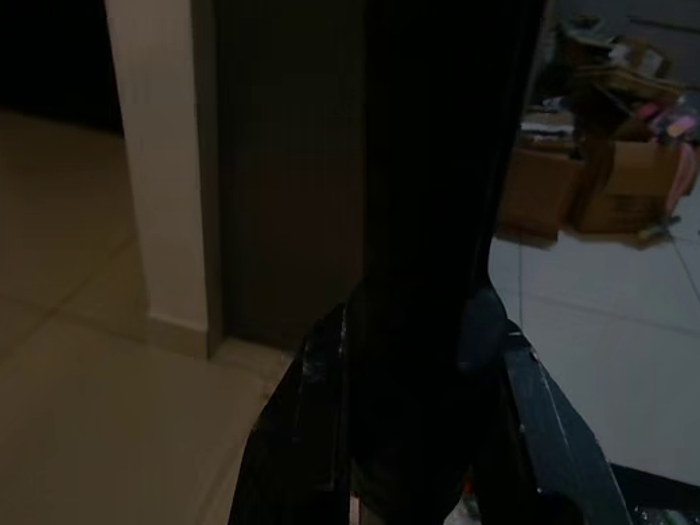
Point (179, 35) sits 706 mm from the camera.
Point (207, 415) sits 911 mm from the camera.
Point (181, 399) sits 930 mm from the camera.
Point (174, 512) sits 796 mm from the camera.
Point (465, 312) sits 69 mm from the camera.
